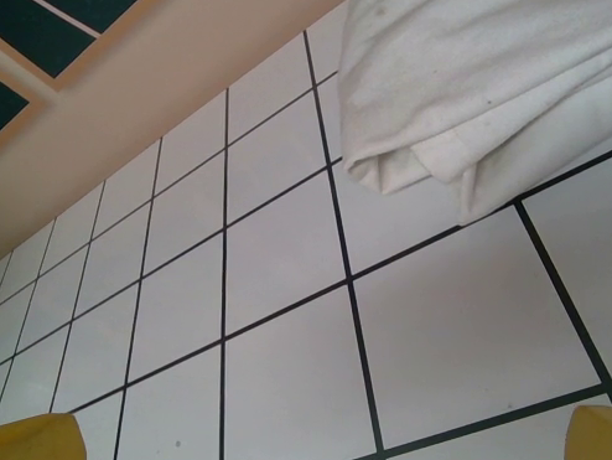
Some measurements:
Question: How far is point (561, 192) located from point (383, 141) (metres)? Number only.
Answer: 0.089

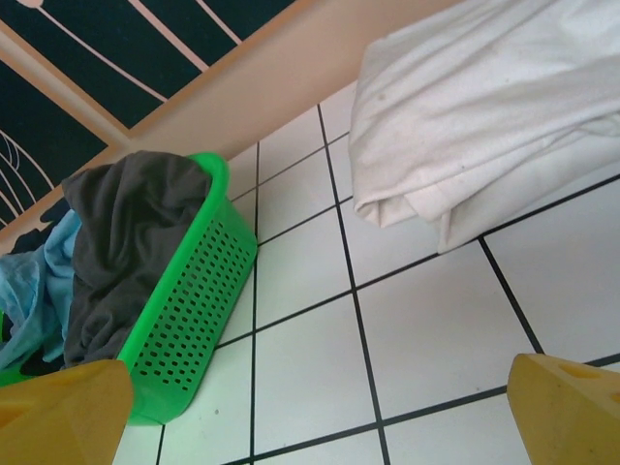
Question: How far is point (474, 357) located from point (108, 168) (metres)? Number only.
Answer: 0.354

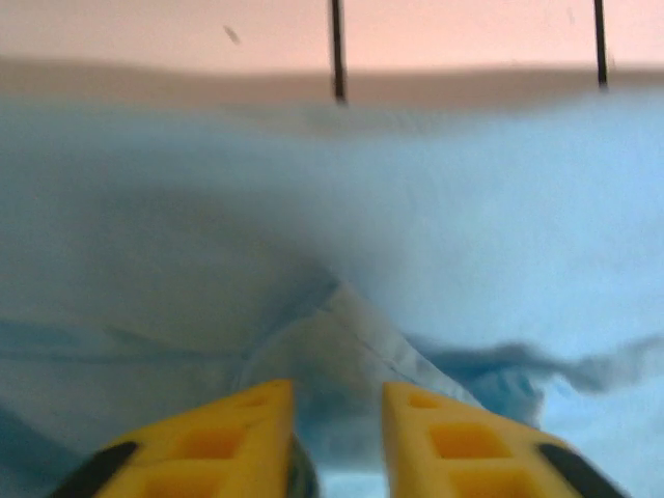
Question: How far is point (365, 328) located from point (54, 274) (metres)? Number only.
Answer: 0.085

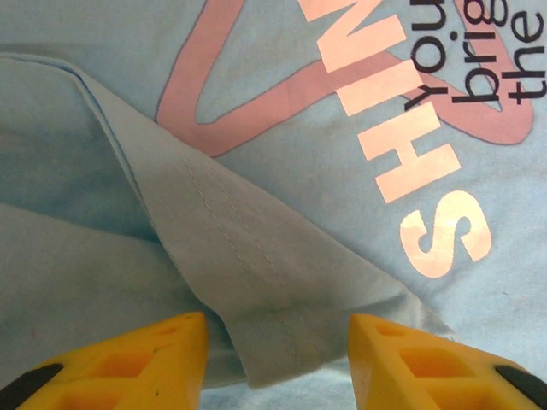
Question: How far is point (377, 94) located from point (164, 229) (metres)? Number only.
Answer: 0.087

